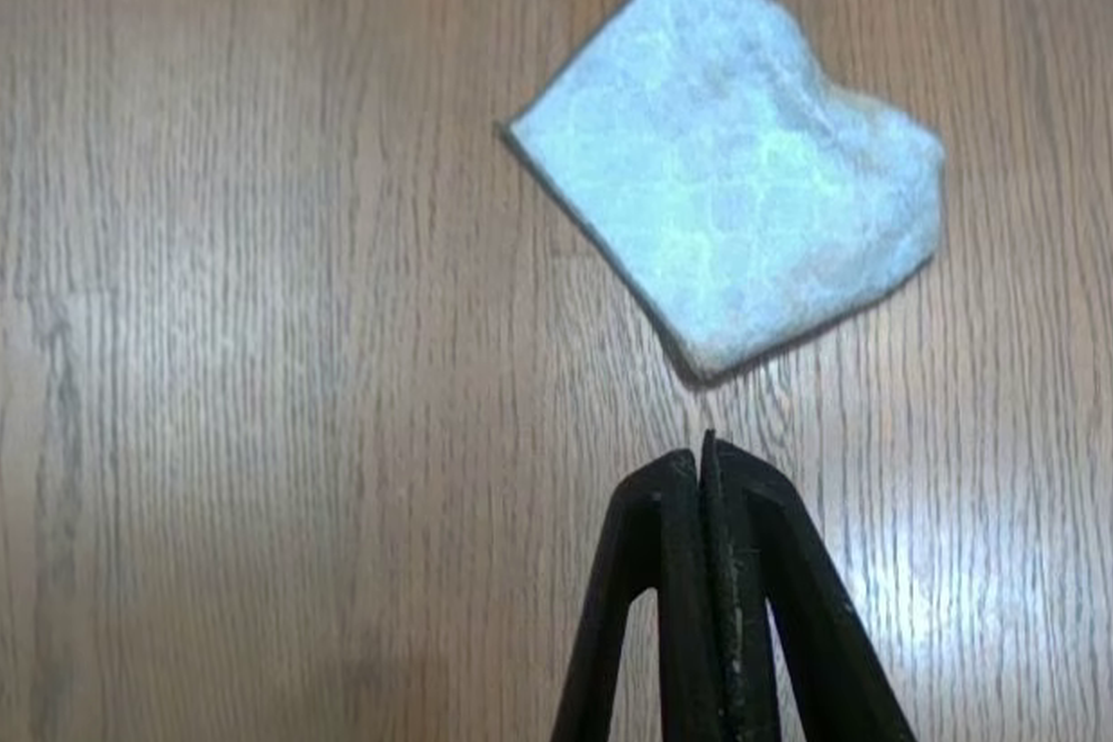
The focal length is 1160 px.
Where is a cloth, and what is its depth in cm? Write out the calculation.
Pixel: (733, 152)
Endpoints: (586, 45), (869, 306)
Size in the image = sqrt((869 - 586)**2 + (306 - 45)**2) = 385 px
True size ~ 21.9 cm
Distance from the camera = focal length * true size / size in the image = 1160 * 21.9 / 385 = 66.0 cm
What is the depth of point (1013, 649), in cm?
61.7
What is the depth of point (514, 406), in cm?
64.8
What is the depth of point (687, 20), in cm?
63.9
